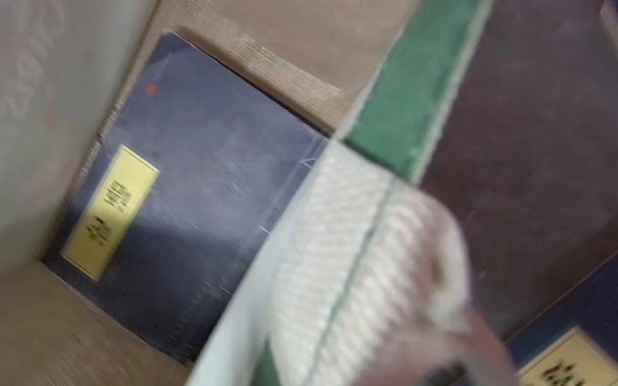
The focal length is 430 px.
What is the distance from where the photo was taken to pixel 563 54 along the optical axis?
349 mm

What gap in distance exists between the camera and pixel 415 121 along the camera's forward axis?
0.243ft

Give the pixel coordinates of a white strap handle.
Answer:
[374,274]

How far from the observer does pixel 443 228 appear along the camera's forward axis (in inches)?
2.88

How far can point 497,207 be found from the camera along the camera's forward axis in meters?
0.321

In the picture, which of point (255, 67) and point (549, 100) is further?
point (549, 100)

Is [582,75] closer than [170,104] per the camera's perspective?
No

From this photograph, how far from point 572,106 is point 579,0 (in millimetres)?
83

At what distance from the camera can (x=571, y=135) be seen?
32.7cm

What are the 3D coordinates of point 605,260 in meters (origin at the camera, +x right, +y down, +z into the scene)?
(0.169, 0.037, 0.298)

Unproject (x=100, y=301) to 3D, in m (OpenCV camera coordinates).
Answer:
(-0.139, 0.068, 0.265)

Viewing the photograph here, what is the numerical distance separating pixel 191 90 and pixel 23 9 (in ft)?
0.380

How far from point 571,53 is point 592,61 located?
13mm

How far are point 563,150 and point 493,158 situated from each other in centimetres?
4.0

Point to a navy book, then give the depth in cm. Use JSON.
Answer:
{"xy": [196, 202], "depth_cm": 26.8}

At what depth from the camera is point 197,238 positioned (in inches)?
10.56

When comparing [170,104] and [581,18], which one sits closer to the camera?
[170,104]

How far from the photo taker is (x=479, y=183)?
0.329m

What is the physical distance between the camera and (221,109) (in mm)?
268
